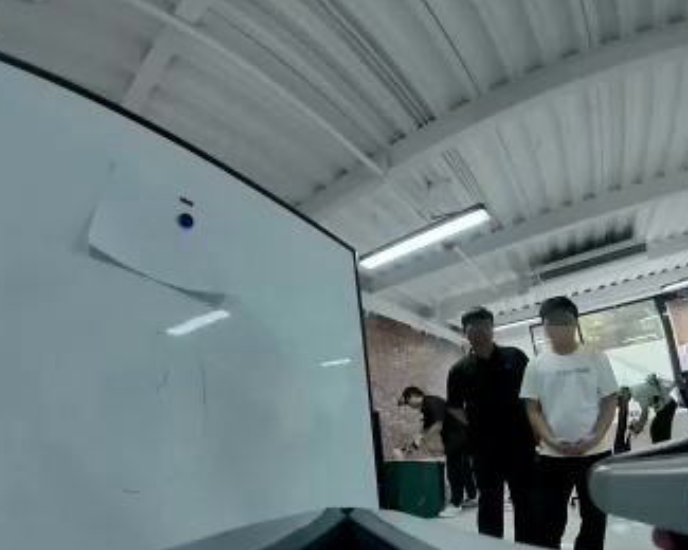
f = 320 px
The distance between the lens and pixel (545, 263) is 153.1 in.
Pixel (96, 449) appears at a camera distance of 12.3 in.
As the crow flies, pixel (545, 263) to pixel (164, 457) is 180.4 in.
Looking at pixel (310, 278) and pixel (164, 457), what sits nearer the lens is pixel (164, 457).
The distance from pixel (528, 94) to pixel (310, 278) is 69.3 in.
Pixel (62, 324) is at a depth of 13.6 in.
